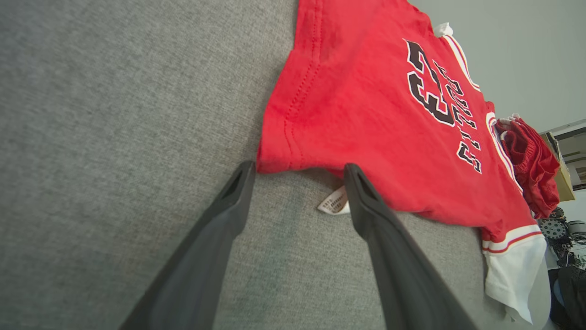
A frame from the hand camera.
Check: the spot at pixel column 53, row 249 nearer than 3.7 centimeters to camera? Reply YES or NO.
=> NO
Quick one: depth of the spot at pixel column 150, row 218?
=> Maybe 8.4 centimeters.
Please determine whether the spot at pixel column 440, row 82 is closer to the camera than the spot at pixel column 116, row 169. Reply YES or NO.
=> NO
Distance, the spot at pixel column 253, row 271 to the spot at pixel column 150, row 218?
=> Just about 5.0 centimeters.
